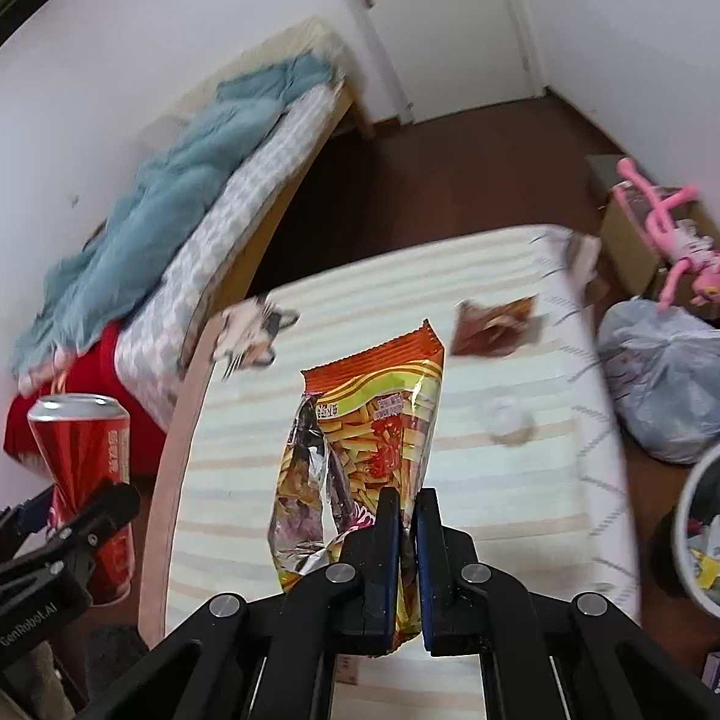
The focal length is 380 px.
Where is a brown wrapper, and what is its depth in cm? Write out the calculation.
Location: (495, 328)
Endpoints: (492, 306), (492, 356)
Apparent size = 356 - 306 = 50 px
Actual size: about 4.9 cm
Distance = focal length * actual size / apparent size = 380 * 4.9 / 50 = 37.2 cm
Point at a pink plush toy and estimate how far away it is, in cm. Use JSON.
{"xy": [689, 246], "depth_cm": 57.1}
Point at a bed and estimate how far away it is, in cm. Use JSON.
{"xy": [179, 234], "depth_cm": 72.6}
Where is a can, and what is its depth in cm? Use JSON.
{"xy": [85, 465], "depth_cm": 11.4}
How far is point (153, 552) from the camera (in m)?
0.394
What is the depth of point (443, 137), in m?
1.585
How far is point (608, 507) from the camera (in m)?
0.259
